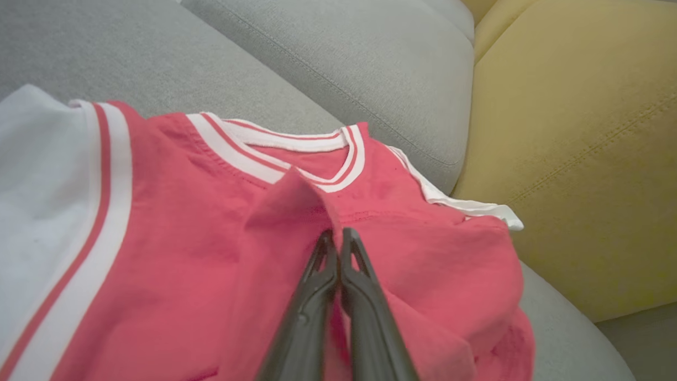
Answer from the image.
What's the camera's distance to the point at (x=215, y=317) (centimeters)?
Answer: 10.6cm.
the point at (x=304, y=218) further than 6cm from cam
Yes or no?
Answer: Yes.
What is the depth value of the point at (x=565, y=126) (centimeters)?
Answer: 34.9cm.
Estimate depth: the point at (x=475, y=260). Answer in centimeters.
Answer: 16.5cm.
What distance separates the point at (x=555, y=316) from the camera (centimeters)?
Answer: 26.2cm.
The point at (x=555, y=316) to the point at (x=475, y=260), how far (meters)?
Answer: 0.188m.
